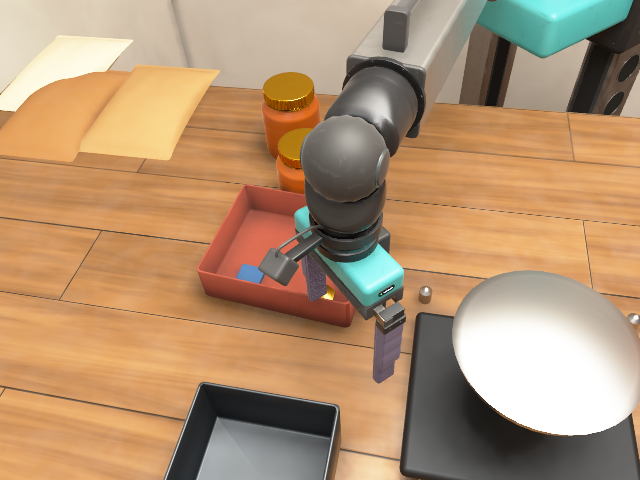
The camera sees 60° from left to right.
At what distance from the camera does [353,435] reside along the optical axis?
0.658 meters

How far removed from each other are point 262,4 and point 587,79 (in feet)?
4.549

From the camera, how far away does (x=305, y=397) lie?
2.272 feet

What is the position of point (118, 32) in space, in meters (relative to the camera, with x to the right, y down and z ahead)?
(-0.708, -0.729, 1.937)

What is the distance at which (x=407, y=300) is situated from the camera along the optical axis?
78.0 cm

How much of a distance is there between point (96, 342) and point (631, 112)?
2259 millimetres

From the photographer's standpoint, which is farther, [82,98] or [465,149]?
[82,98]

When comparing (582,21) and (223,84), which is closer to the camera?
(582,21)

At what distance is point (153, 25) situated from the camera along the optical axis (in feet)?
7.107

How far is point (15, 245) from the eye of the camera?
2.916 feet

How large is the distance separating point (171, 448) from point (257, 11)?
1972mm

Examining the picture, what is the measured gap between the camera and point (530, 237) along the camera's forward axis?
84.4 cm

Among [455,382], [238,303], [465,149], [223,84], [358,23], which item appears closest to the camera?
[455,382]

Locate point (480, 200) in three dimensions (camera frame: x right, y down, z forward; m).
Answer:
(0.262, -0.065, 0.901)

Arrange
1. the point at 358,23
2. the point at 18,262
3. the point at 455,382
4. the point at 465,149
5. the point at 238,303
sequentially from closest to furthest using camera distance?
1. the point at 455,382
2. the point at 238,303
3. the point at 18,262
4. the point at 465,149
5. the point at 358,23

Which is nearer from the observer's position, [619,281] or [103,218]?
[619,281]

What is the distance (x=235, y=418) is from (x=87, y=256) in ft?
1.241

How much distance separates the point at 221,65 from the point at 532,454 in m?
2.223

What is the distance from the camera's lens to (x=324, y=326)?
0.759 meters

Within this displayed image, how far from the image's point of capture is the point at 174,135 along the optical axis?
104.3cm

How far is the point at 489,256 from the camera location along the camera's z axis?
0.824 metres

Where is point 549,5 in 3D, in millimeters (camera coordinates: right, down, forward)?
(411, -420, 987)

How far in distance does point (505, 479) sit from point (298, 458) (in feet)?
0.755
